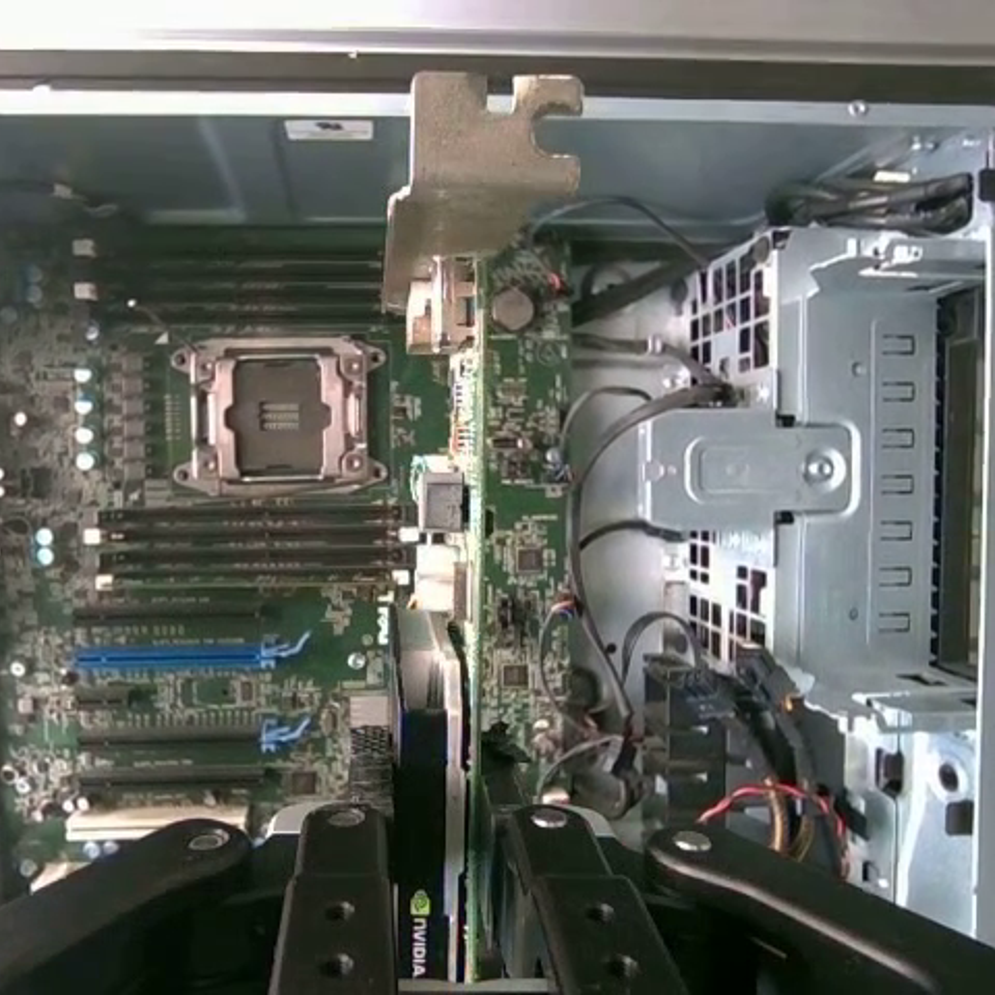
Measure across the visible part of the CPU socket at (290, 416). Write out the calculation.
Real size ≈ 8.4 cm
Edge pixels: (192, 419), (366, 415)
Apparent size = √((366 − 192)² + (419 − 415)²) = 174 px
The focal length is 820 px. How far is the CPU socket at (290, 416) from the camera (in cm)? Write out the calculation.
Distance = focal length × real size ÷ apparent size = 820 × 8.4 ÷ 174 = 39.6 cm
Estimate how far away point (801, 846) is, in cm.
32.6
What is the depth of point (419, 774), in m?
0.124
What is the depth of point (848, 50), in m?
0.257
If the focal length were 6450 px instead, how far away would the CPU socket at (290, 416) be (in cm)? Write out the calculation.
Distance = focal length × real size ÷ apparent size = 6450 × 8.4 ÷ 174 = 311.4 cm
